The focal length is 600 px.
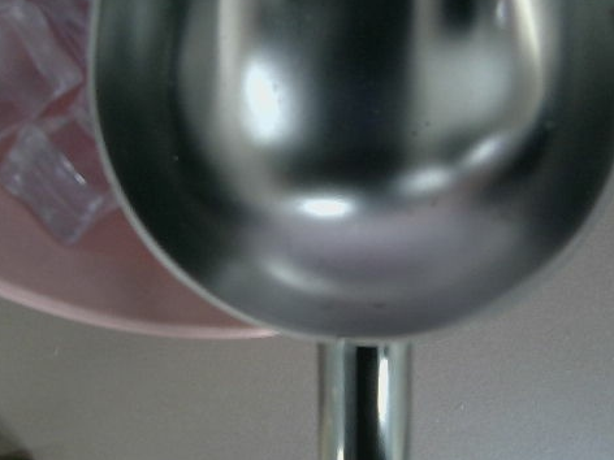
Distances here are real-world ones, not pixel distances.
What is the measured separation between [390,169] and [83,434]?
194 millimetres

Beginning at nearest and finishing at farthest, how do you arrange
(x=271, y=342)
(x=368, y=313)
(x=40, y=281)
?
(x=368, y=313), (x=40, y=281), (x=271, y=342)

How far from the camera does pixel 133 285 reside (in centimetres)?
15.0

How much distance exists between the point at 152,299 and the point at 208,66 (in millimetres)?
63

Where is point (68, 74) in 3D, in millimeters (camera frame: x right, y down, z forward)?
(-65, -42, 162)

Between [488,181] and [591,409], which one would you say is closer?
[488,181]

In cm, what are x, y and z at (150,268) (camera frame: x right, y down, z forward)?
(-4.0, 1.0, 15.4)

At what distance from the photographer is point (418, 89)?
0.119 meters

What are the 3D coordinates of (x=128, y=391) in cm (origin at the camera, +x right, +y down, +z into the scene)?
(-7.1, 6.4, 24.0)

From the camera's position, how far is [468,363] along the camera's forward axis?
242 millimetres

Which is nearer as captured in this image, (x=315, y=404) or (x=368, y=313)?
(x=368, y=313)

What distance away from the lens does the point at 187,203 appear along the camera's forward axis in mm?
108

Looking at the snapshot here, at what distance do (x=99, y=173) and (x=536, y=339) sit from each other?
0.176 metres

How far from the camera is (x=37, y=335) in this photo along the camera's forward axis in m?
0.230

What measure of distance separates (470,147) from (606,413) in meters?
0.191

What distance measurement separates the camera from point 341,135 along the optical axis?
116 millimetres

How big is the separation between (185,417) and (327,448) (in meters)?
0.156

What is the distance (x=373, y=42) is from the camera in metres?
0.120

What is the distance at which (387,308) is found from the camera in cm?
10.4

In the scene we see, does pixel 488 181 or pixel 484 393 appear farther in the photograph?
pixel 484 393

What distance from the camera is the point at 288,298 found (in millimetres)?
105

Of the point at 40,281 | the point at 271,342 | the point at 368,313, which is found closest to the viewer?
the point at 368,313
